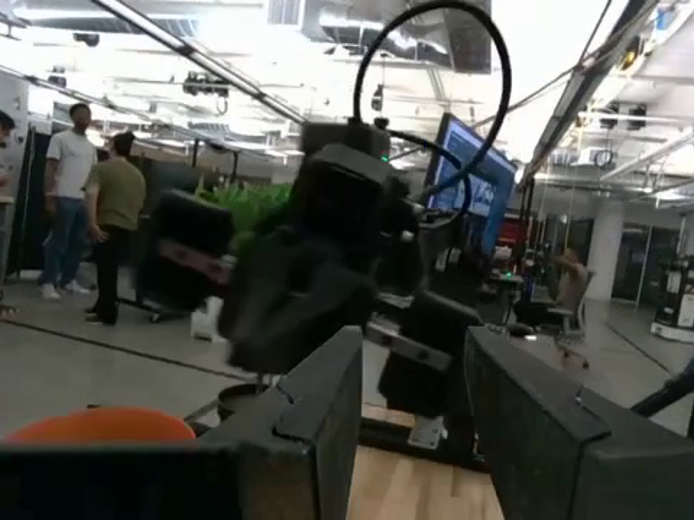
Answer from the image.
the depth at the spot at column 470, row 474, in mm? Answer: 750 millimetres.
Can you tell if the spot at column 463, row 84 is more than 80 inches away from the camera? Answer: Yes.
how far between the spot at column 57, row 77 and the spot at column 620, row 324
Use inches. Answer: 259.5 inches.
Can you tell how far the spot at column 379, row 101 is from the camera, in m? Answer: 5.037 metres.
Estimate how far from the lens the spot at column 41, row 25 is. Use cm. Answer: 474.9 centimetres.
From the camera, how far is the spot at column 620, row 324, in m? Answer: 4.898 metres.
